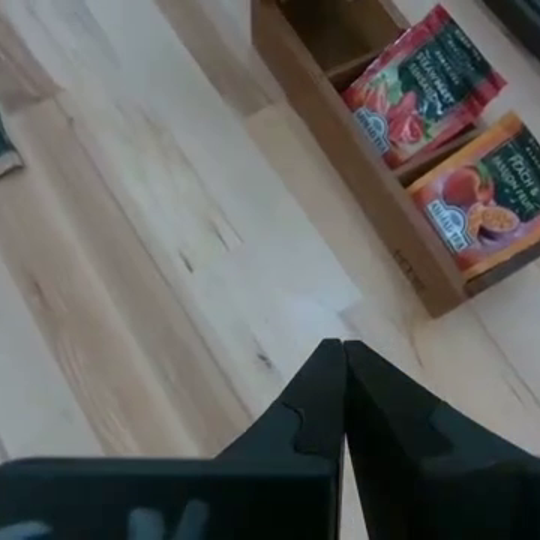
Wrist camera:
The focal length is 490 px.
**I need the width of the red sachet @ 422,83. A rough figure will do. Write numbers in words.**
Seventy-nine millimetres.

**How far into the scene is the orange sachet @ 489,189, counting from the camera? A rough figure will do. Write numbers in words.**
Two hundred sixty-eight millimetres.

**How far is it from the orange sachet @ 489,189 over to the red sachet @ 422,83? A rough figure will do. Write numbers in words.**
Seventy-five millimetres.

